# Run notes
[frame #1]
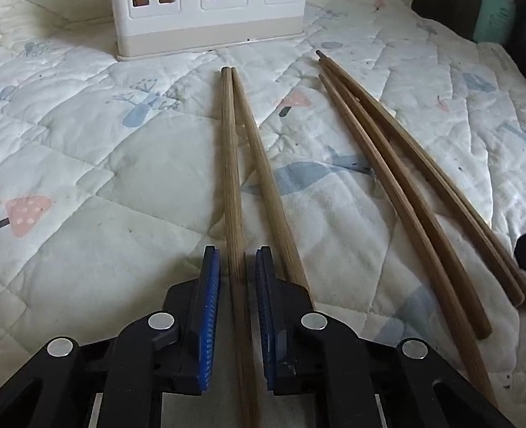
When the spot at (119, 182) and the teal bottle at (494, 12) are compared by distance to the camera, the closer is the spot at (119, 182).
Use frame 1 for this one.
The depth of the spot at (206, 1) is 24 centimeters.
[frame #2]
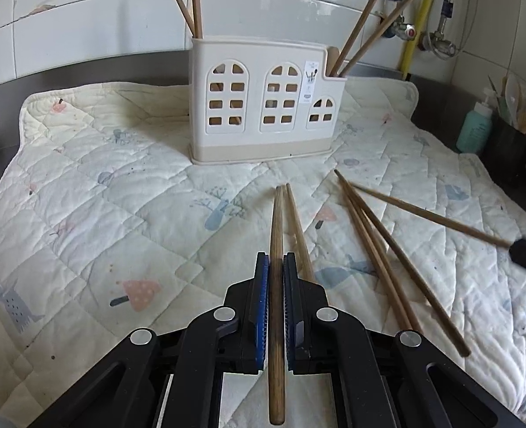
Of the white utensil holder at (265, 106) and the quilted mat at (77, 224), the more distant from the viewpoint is the white utensil holder.
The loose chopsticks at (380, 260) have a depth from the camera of 21 centimeters.
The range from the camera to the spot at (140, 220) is 23 centimeters.
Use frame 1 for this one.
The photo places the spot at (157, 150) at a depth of 17 centimeters.
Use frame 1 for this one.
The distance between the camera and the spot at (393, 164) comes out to 17 centimeters.
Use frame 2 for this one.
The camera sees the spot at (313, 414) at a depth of 12 centimeters.
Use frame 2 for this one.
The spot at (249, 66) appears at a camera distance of 25 centimeters.
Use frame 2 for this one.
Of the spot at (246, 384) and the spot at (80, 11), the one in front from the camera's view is the spot at (246, 384).
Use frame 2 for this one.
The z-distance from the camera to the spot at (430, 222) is 26 centimeters.
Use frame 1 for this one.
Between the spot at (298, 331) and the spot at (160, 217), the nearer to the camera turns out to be the spot at (298, 331).
